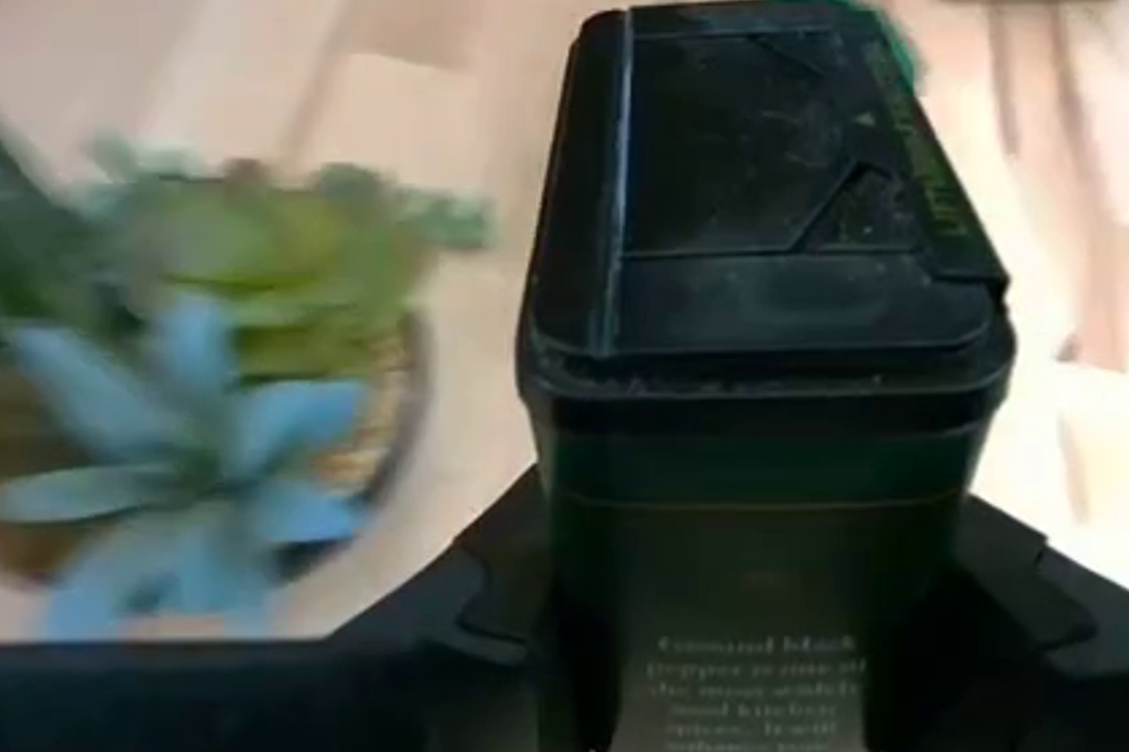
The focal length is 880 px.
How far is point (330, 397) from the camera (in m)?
0.151
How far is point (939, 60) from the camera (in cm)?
39.8
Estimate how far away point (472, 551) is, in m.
0.073
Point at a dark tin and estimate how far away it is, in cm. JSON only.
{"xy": [761, 324], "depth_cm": 5.4}
